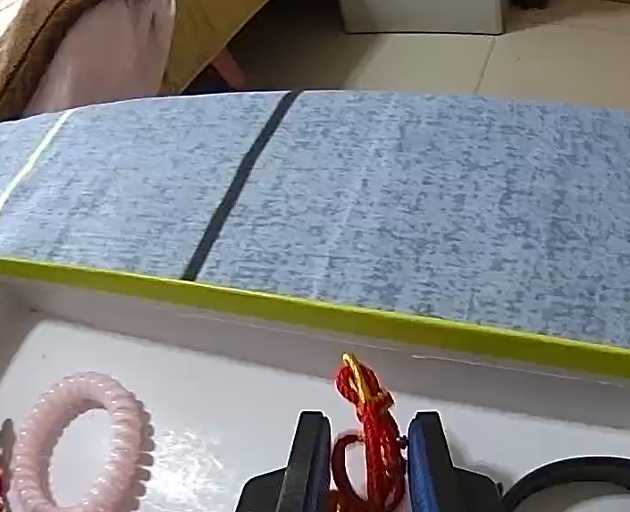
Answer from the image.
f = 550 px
Input: the depth at the point at x=464, y=69? I need it in cm.
Output: 110.5 cm.
Input: Can you see whether the point at x=506, y=444 or the point at x=8, y=345 is farther from the camera?
Output: The point at x=8, y=345.
Input: Estimate depth: the point at x=391, y=5. I need it in cm.
Output: 119.0 cm.
Input: I'd like to know the distance between the point at x=499, y=428 and the point at x=122, y=415. I need it in cm.
Output: 11.2 cm.
Input: Which object has the greater depth, the point at x=499, y=428 or the point at x=122, y=415?
Output: The point at x=122, y=415.
